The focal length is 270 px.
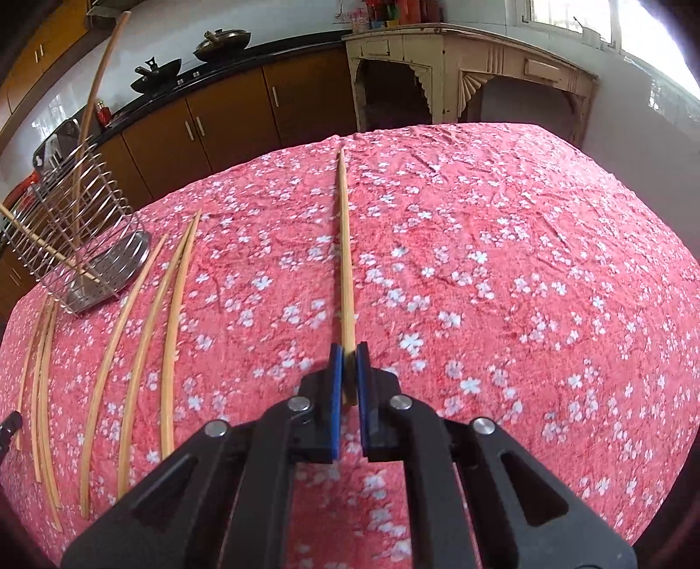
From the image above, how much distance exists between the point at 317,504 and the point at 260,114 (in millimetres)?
1357

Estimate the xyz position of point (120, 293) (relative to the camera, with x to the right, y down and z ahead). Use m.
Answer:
(-0.207, 0.007, 0.178)

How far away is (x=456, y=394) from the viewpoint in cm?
11.1

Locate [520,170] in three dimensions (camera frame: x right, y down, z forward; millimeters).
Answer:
(193, -130, 238)

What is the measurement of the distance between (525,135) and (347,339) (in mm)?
428

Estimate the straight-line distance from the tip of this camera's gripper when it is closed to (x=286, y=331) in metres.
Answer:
0.039

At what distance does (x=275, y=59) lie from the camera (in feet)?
2.765

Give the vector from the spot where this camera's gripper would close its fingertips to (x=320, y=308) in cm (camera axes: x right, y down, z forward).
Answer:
(-1.7, -2.3, 2.0)

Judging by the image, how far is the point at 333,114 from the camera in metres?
1.146

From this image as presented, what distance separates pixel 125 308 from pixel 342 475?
7.94 inches

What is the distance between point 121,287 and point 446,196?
0.295m

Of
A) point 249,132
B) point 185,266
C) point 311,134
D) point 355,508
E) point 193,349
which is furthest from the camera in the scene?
point 311,134

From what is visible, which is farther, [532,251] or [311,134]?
[311,134]

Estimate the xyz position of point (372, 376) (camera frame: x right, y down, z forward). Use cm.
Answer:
(0.8, 3.2, 9.2)

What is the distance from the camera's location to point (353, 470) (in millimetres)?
95

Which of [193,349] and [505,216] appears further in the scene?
[505,216]

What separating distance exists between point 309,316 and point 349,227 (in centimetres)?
7.6

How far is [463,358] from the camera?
4.77 inches

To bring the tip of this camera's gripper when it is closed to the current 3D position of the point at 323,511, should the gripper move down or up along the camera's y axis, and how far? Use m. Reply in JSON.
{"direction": "down", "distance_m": 0.059}

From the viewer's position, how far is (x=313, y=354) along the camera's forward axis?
0.132 meters

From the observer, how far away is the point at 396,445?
63mm

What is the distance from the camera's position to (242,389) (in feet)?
0.402

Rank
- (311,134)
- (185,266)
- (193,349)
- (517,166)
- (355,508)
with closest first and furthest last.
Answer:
(355,508) → (193,349) → (185,266) → (517,166) → (311,134)

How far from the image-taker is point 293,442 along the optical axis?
0.063 metres

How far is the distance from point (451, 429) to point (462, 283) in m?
0.099

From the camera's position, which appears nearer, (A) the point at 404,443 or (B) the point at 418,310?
(A) the point at 404,443

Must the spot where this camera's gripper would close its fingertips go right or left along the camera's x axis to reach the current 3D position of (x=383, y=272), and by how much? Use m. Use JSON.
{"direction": "right", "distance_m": 0.019}
